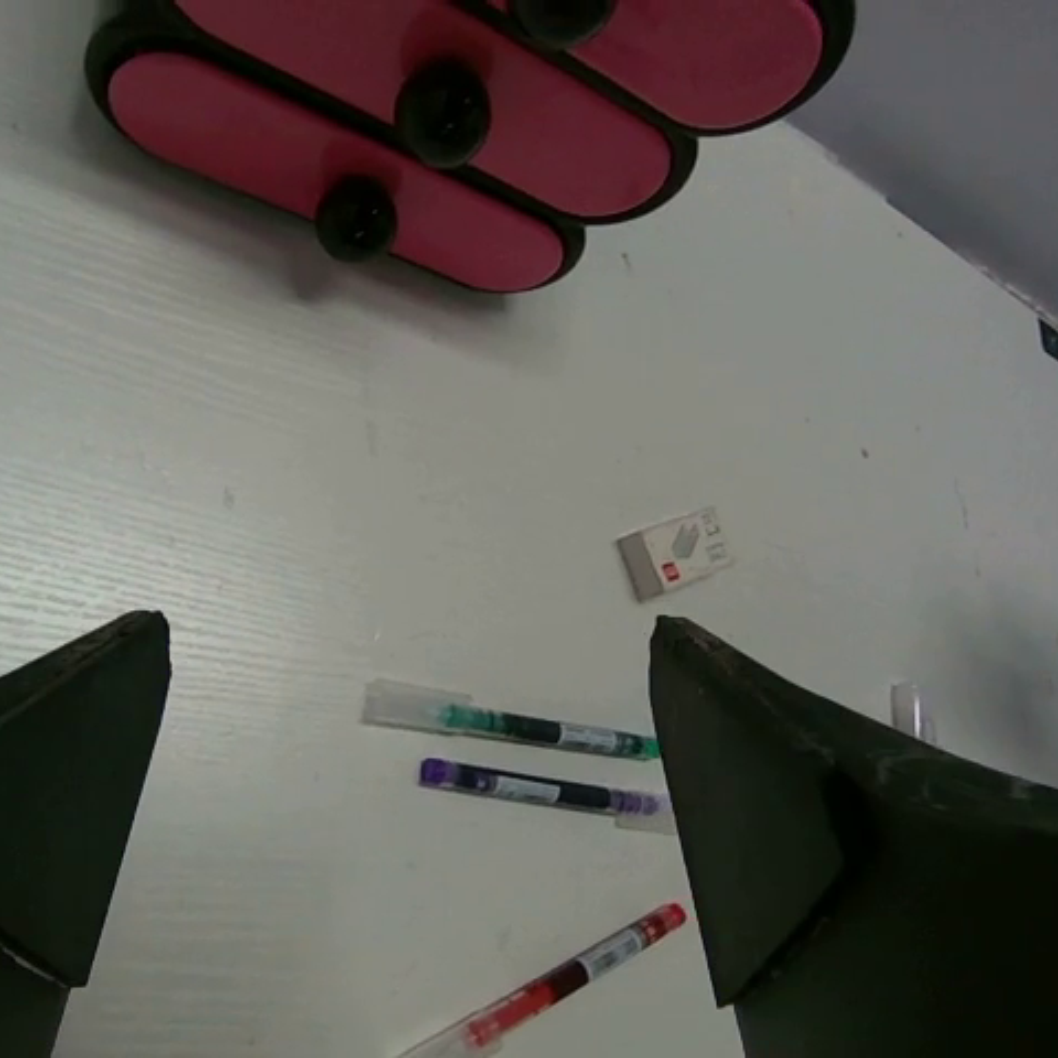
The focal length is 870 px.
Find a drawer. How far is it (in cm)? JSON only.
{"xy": [199, 115], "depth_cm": 28.7}
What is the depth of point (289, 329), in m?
0.33
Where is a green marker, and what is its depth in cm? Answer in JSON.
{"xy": [411, 706], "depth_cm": 31.4}
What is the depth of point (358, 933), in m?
0.29
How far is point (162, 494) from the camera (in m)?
0.29
